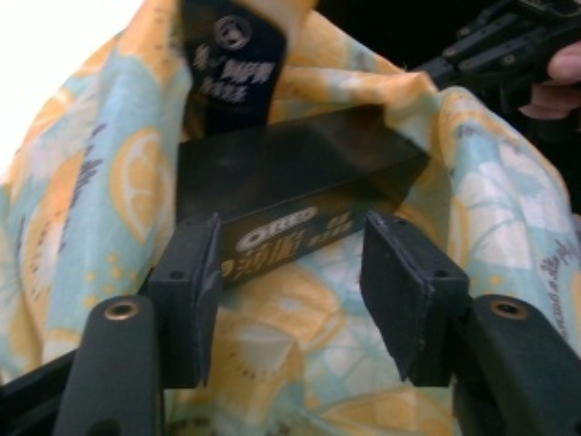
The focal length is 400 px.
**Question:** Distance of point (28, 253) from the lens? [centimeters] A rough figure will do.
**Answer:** Somewhere near 11 centimeters.

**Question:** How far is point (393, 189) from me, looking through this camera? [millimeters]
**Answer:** Somewhere near 217 millimeters.

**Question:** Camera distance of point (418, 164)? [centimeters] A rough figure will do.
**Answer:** Close to 21 centimeters.

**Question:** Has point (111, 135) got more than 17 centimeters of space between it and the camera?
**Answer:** No.

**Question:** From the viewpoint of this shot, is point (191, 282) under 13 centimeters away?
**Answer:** Yes.

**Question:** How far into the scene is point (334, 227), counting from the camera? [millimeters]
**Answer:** Somewhere near 204 millimeters.

